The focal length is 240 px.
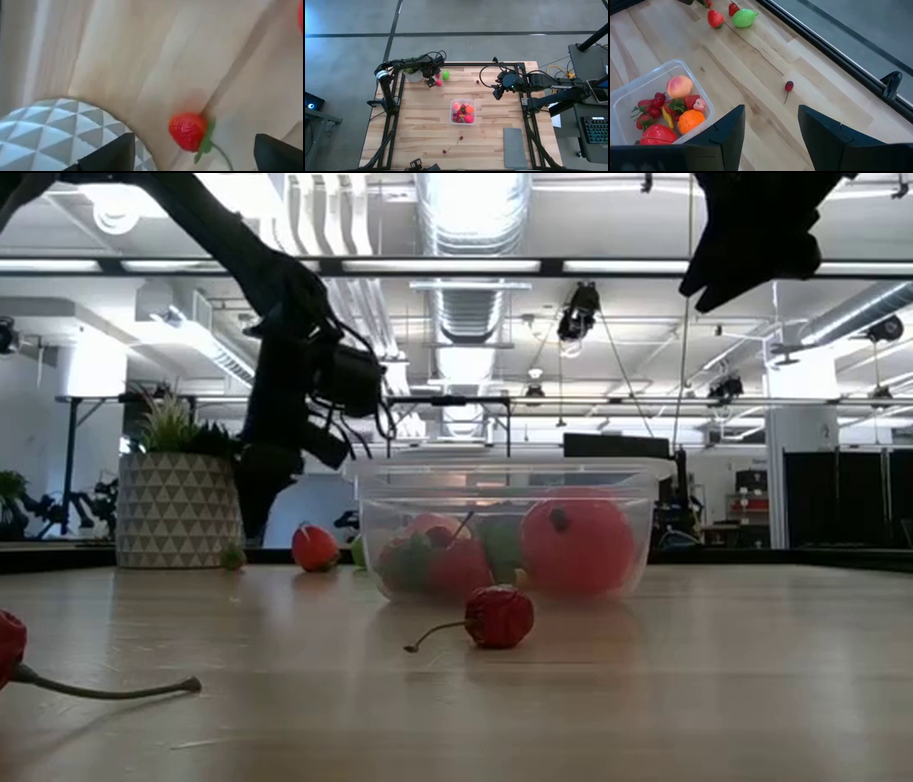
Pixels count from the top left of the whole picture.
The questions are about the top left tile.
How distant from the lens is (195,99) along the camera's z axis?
14.2cm

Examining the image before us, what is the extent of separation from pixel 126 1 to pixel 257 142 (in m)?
0.10

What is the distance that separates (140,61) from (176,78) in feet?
0.08

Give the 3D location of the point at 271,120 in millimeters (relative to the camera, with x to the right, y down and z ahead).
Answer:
(69, 20, 133)

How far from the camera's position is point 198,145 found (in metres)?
0.14

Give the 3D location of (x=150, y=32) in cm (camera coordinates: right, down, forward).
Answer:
(0.0, -2.8, 13.4)

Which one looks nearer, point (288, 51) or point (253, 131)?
point (288, 51)

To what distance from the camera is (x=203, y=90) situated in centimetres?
13.8

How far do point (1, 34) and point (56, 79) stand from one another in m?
0.04

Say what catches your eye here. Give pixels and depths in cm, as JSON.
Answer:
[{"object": "plant pot", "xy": [29, 151], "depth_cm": 11.6}, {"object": "tiny strawberry", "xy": [187, 130], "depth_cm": 13.3}]

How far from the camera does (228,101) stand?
13.6cm

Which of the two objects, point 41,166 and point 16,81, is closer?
point 41,166

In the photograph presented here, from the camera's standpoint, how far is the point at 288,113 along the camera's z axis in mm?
128

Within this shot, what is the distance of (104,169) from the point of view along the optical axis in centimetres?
7.1

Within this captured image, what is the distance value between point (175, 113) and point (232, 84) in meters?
0.04

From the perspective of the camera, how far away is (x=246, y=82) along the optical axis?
5.08 inches

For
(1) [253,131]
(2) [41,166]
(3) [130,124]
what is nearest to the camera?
(2) [41,166]

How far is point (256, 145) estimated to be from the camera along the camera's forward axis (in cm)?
10.0
